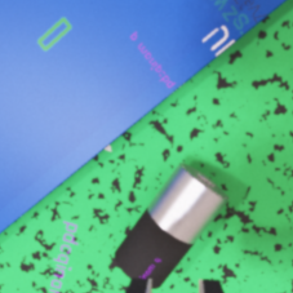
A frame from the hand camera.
For this image, determine the depth of the surface at (x=292, y=172).
Answer: Close to 6.0 inches.
For the battery at (x=170, y=225) and the surface at (x=27, y=184), which is farther from the camera?
Answer: That's the surface at (x=27, y=184).
Say whether the surface at (x=213, y=265) is located less than 10 inches from the camera that shot this.
Answer: Yes.
How far does the camera sit from the surface at (x=146, y=98)?
Answer: Maybe 5.7 inches.
Between the surface at (x=288, y=30) and the battery at (x=170, y=225), what's the distance?
Answer: My estimate is 3.7 inches.
What is the depth value of the surface at (x=182, y=118)?
Answer: Close to 6.1 inches.
